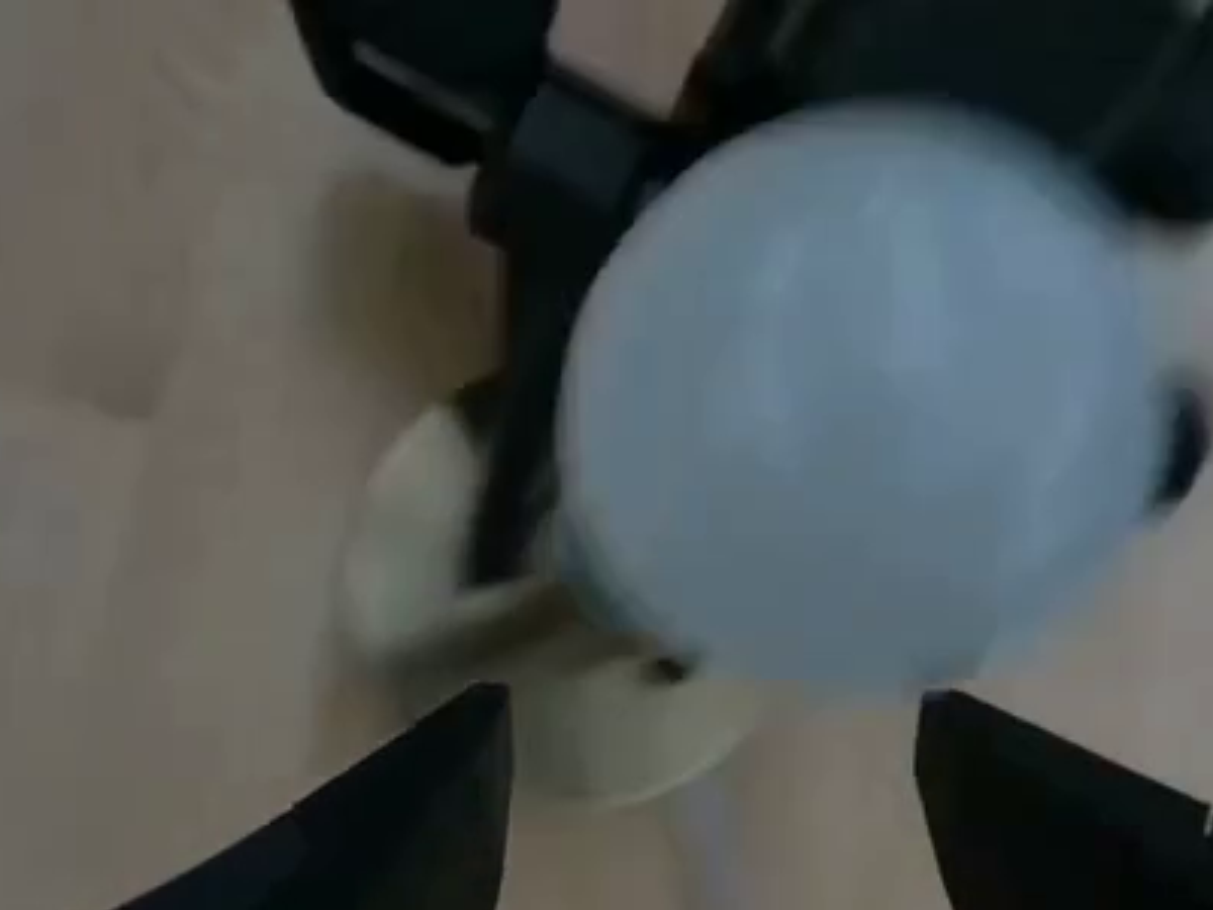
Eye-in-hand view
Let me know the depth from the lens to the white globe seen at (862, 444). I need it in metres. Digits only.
0.096
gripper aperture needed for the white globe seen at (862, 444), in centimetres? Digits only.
6.2
